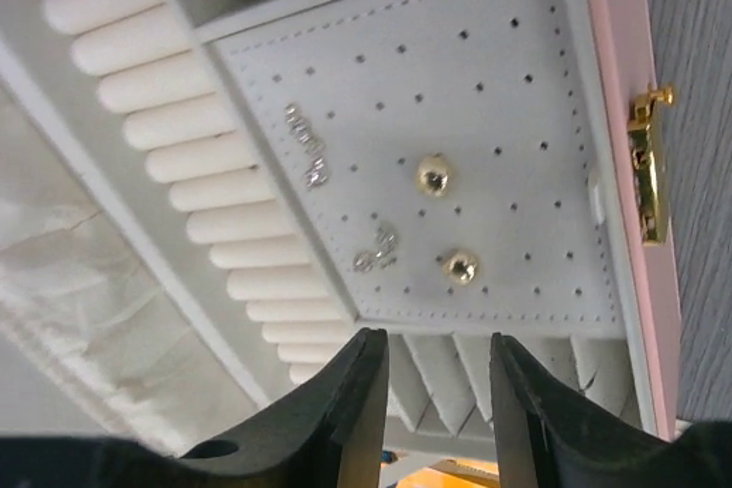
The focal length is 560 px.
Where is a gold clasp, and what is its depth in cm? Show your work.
Location: (650, 161)
Edges: (645, 244), (652, 89)
Apparent size = sqrt((652 - 645)^2 + (244 - 89)^2) = 155 px
Actual size ≈ 3.7 cm
Depth = focal length * actual size / apparent size = 560 * 3.7 / 155 = 13.4 cm
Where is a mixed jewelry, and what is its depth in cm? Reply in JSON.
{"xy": [375, 255], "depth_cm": 17.7}
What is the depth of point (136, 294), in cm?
21.5
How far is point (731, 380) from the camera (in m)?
0.260
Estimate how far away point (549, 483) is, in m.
0.069
